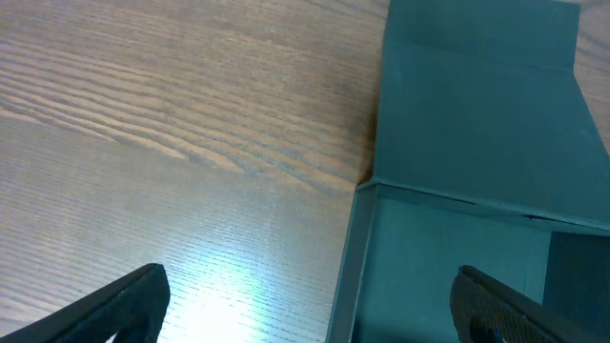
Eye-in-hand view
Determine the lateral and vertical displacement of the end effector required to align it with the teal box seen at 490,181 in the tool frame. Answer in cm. Go 14.2 cm right and 4.0 cm down.
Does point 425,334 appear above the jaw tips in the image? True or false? False.
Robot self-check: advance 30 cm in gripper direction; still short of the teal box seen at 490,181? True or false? False
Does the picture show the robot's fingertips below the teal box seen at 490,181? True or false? True.
